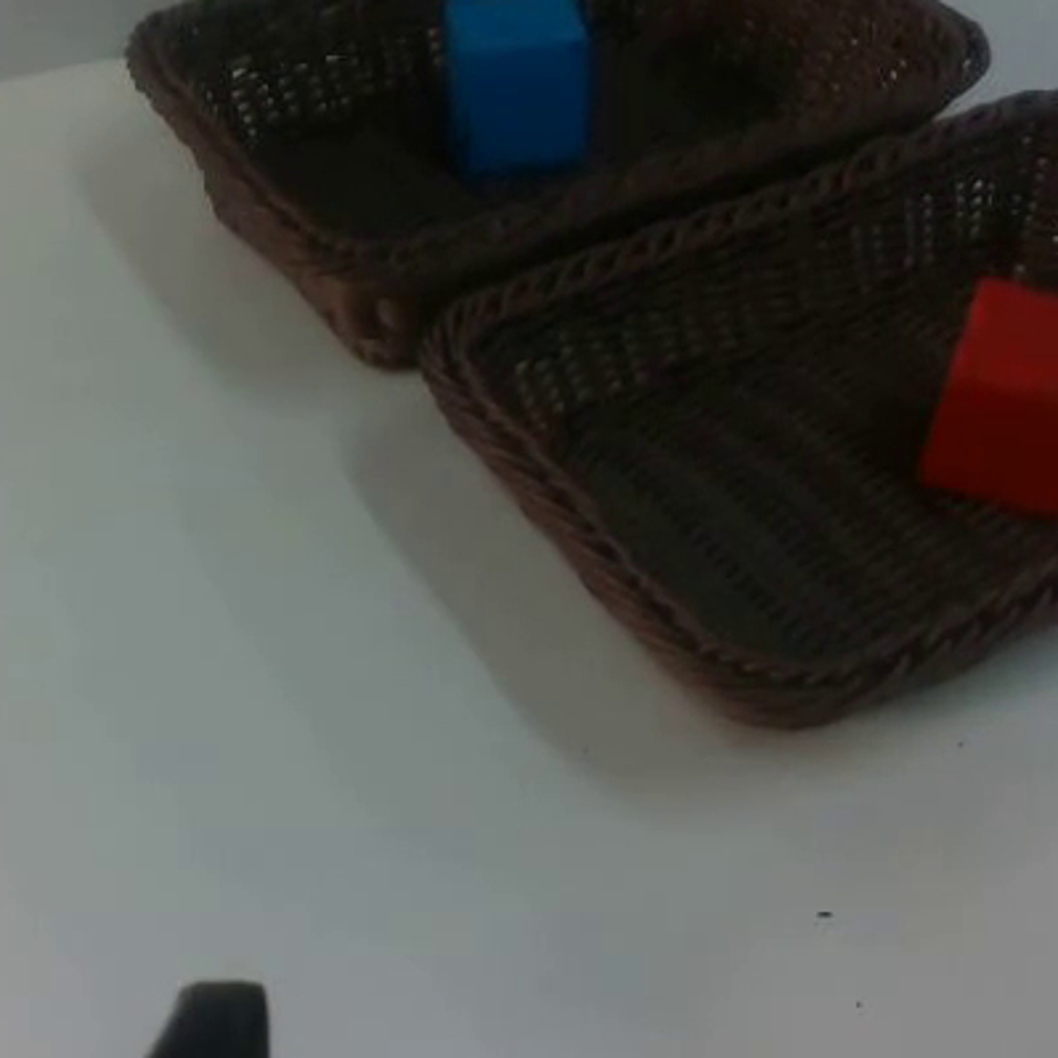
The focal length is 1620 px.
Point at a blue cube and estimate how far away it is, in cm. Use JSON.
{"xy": [518, 78], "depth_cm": 62.0}
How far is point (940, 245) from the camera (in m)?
0.594
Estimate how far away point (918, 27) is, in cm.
62.7
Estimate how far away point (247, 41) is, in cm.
64.8
